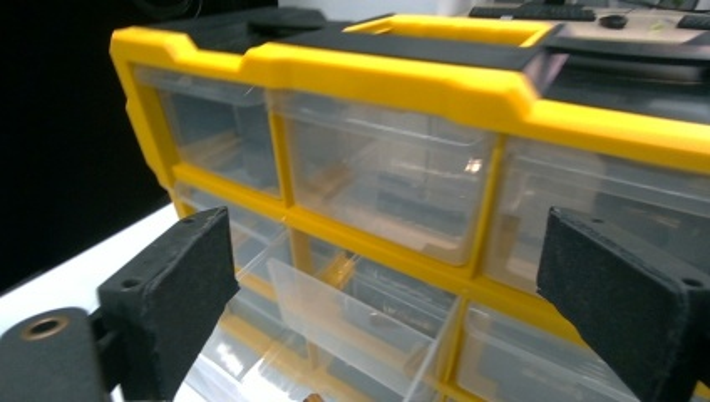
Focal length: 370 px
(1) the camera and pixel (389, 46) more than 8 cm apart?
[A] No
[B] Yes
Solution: B
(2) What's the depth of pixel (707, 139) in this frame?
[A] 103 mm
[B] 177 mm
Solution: A
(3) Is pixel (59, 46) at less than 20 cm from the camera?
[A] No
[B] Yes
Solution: A
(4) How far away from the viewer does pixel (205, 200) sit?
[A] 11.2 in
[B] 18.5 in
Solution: A
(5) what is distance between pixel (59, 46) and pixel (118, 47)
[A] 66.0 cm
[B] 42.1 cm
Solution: B
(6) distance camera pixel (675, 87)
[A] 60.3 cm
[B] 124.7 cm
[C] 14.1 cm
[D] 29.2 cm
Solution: C
